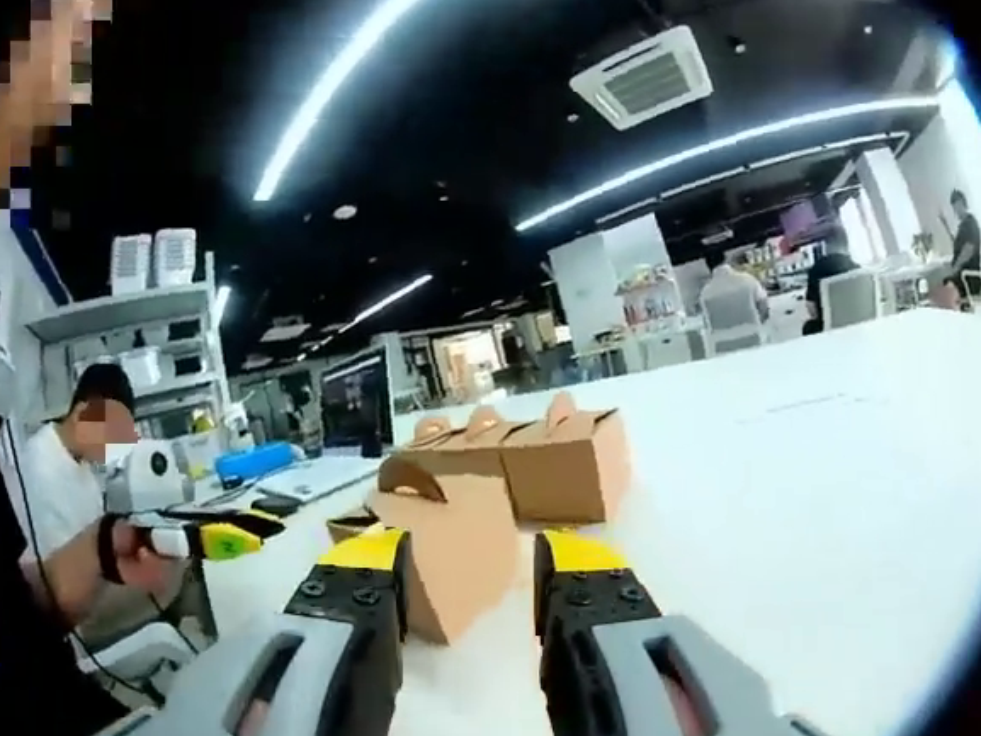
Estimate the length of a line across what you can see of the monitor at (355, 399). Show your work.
Physical span ≈ 22.8 cm
Opposite edges: (353, 357), (358, 449)
Span in pixels = √((358 − 353)² + (449 − 357)²) = 92 px
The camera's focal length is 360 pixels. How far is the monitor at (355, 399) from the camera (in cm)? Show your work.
Depth = focal length × physical span / span in pixels = 360 × 22.8 / 92 = 89.2 cm
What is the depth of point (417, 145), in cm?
240.4
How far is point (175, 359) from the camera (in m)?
2.67
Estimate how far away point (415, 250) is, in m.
4.41
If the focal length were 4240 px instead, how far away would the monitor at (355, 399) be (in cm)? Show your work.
Depth = focal length × physical span / span in pixels = 4240 × 22.8 / 92 = 1050.8 cm
